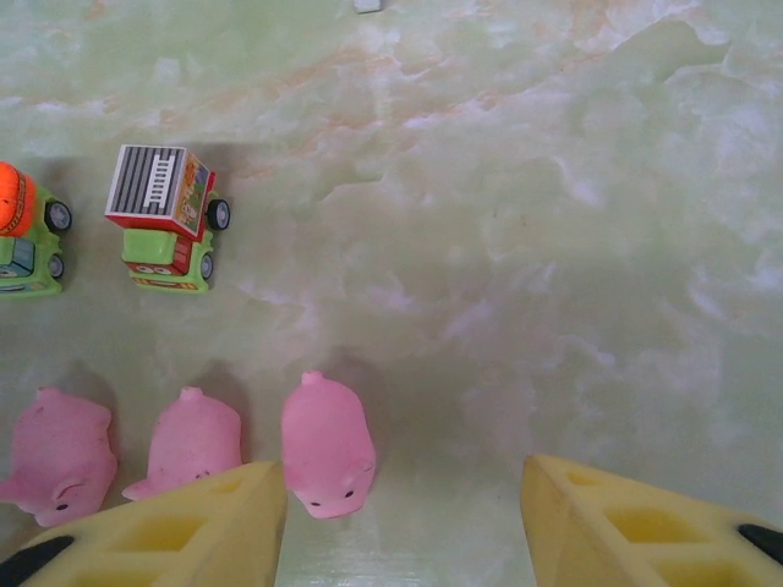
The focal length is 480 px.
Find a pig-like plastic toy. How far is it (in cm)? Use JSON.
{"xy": [64, 464], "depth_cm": 16.2}
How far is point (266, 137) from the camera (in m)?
0.212
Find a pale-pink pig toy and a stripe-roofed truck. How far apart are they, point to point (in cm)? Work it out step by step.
Pale-pink pig toy: at (197, 434), depth ≈ 16.1 cm
Stripe-roofed truck: at (164, 202), depth ≈ 16.8 cm
Difference in the image plane ≈ 8.2 cm
Depth difference = 16.8 - 16.1 = 0.7 cm
Distance = √(difference in the image plane² + depth difference²) = √(8.2² + 0.7²) = 8.2 cm
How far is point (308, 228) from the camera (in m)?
0.200
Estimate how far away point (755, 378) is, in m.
0.173
